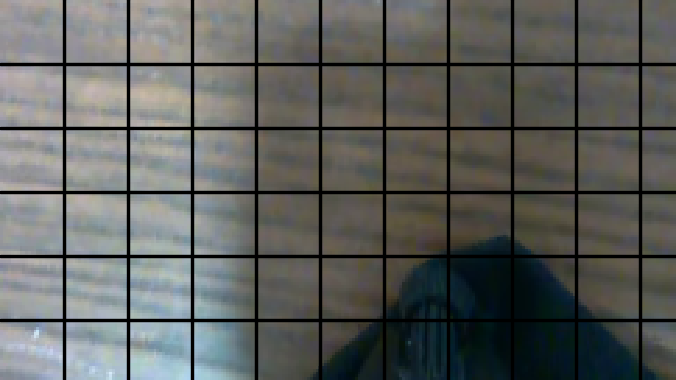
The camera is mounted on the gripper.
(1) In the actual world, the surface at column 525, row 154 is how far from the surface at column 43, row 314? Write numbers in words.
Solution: nine centimetres
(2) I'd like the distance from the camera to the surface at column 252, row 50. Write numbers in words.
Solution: ten centimetres
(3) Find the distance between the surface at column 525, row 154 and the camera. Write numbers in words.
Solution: ten centimetres
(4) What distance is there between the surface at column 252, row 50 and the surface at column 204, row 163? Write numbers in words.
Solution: two centimetres
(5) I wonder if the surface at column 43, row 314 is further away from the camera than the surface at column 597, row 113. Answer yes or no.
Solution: yes
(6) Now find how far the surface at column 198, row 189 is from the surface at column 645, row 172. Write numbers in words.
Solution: eight centimetres
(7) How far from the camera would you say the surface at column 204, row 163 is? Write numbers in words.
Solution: eleven centimetres
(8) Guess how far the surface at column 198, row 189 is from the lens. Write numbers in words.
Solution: eleven centimetres
